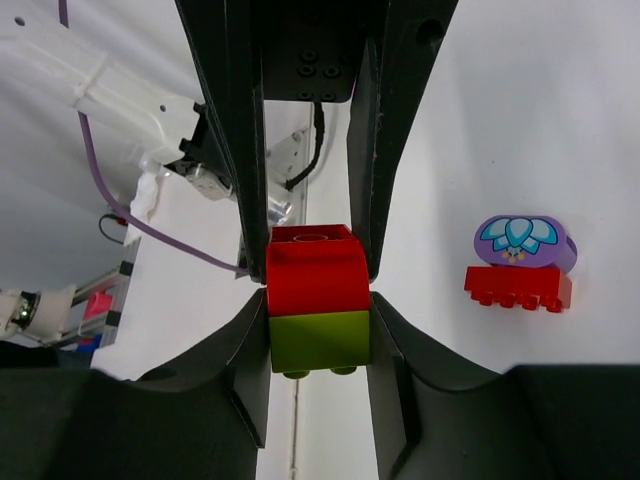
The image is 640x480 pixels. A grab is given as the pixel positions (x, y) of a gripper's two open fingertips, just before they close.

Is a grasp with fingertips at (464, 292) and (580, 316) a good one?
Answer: No

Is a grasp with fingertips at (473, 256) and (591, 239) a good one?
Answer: Yes

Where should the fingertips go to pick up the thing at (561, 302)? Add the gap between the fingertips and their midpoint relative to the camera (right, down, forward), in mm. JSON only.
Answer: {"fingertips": [[468, 263], [591, 274]], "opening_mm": 86, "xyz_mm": [145, 17, 289]}

